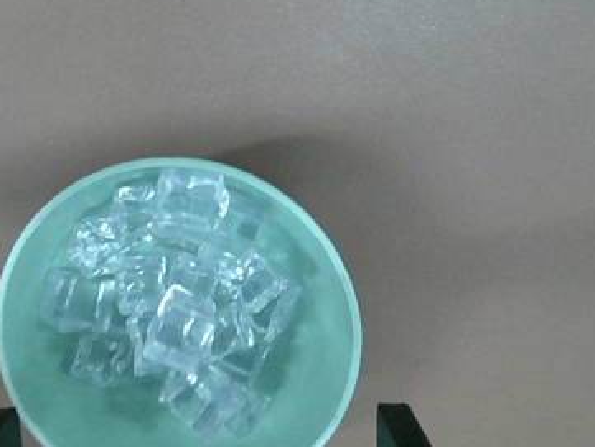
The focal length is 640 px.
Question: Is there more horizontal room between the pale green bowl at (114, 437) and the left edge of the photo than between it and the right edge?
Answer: no

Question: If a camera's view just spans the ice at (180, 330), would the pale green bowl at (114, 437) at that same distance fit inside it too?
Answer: no

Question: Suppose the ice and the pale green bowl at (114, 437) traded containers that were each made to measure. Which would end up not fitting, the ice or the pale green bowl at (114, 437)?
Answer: the pale green bowl

